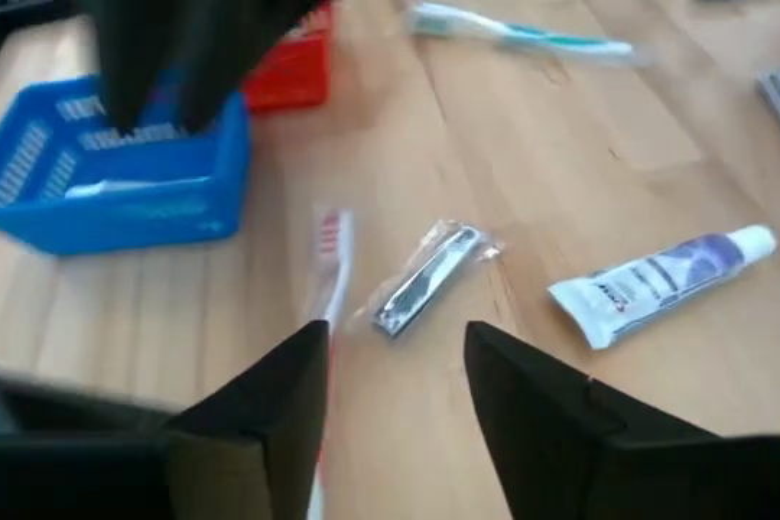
**If someone wants to set a spoon beside the tube on the same side as the gripper, which side, right or left, in the camera's view should they use?**
left

**Is the tube more or less of a hazard to an arm working on the right side of the view than to one on the left?**
more

